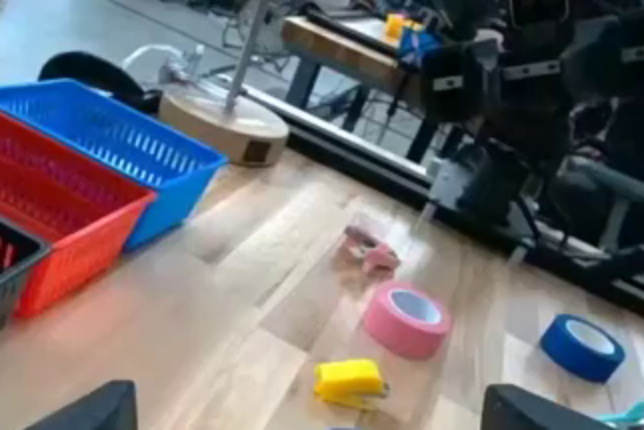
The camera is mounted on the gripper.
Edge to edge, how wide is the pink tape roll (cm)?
5.8 centimeters
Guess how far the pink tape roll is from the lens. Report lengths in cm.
45.7 centimeters
